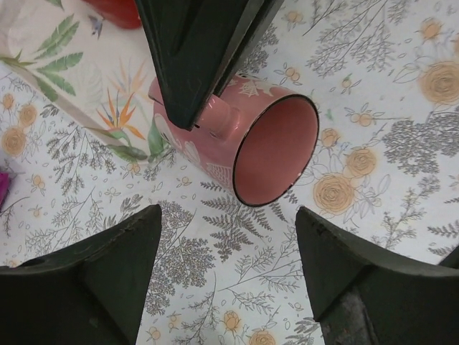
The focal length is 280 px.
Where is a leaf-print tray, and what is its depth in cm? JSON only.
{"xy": [91, 66], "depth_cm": 34.2}
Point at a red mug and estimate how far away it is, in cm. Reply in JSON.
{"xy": [120, 12], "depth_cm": 29.3}
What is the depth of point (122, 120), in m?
0.332
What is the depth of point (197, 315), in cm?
31.0
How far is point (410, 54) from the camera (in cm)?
27.2
